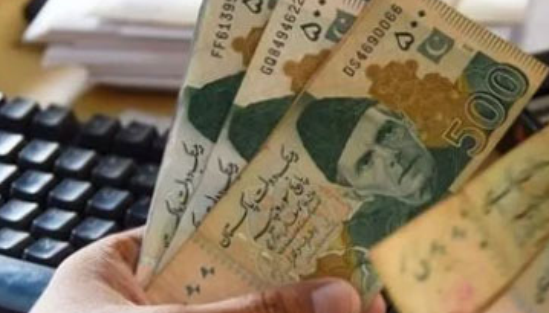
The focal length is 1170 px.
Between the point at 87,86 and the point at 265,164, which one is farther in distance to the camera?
the point at 87,86

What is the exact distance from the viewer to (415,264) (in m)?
0.47

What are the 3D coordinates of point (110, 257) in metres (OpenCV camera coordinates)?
(-0.09, 0.05, 0.62)

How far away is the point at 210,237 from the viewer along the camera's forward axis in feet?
1.94

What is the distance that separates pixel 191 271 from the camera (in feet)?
1.95

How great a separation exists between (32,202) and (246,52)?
199 millimetres

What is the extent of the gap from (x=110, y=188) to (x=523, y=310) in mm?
321

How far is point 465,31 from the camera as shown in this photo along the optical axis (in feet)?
1.80

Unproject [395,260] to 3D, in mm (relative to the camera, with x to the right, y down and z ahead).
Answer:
(48, 41, 464)

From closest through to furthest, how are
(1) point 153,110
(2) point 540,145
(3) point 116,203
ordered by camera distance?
(2) point 540,145 < (3) point 116,203 < (1) point 153,110

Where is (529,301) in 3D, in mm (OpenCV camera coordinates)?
(106, 60, 481)

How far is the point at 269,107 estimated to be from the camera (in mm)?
593

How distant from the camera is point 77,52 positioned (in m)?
0.92

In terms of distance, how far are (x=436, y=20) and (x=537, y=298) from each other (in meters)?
0.15

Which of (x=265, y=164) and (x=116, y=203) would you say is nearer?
(x=265, y=164)

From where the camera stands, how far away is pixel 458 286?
475 mm

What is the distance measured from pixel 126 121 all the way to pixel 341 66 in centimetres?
31

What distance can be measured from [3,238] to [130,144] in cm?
11

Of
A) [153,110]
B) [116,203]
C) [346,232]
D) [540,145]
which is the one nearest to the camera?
[540,145]

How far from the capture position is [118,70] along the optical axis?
91 cm

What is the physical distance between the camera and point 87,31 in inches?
35.7

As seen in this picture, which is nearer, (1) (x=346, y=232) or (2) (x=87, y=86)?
(1) (x=346, y=232)

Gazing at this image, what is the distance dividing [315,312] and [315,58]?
128mm
